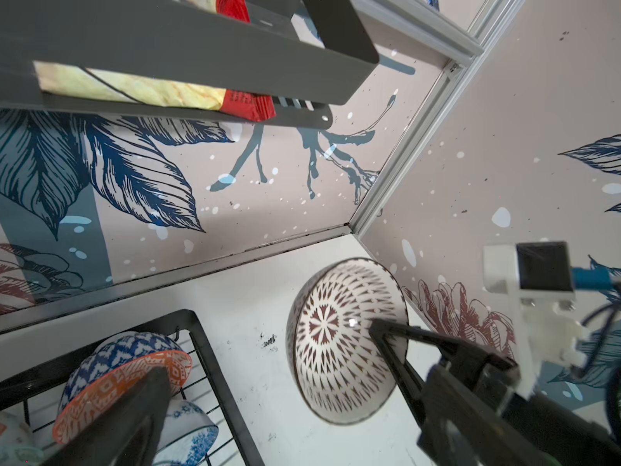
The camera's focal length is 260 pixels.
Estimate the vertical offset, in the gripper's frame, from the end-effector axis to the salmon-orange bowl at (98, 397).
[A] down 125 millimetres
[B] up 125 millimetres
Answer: A
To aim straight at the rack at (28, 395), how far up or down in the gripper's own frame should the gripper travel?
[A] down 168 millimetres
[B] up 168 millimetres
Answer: A
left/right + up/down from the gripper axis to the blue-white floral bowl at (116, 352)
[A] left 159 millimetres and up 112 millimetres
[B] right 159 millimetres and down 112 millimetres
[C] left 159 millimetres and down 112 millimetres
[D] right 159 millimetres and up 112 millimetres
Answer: C
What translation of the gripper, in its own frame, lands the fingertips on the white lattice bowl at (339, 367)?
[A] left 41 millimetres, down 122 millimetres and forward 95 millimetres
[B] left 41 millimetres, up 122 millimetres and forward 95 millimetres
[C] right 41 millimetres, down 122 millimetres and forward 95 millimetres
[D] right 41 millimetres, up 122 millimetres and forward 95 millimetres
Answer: C
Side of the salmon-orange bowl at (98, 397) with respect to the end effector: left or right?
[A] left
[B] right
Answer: A
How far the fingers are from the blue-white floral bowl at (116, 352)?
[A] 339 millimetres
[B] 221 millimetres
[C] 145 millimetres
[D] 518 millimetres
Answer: B
